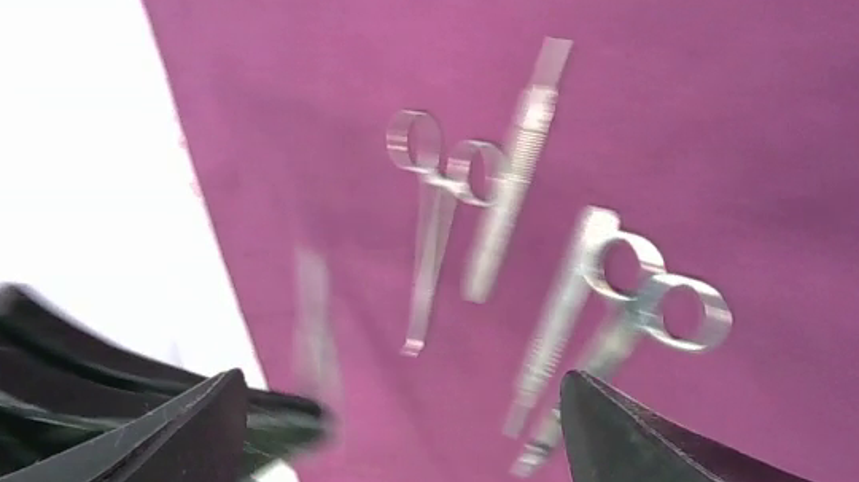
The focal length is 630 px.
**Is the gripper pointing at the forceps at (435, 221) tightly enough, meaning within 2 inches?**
no

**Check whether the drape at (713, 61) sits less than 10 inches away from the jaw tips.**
yes

